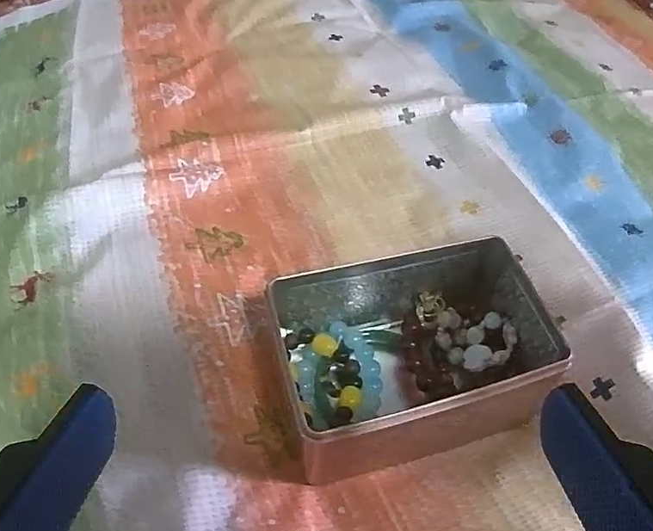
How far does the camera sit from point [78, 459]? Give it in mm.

93 mm.

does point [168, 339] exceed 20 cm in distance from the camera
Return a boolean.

True

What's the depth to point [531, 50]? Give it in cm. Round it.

57 cm.

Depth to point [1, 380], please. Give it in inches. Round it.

11 in.

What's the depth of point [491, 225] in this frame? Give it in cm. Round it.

38 cm.

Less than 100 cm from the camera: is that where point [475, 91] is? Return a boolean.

True

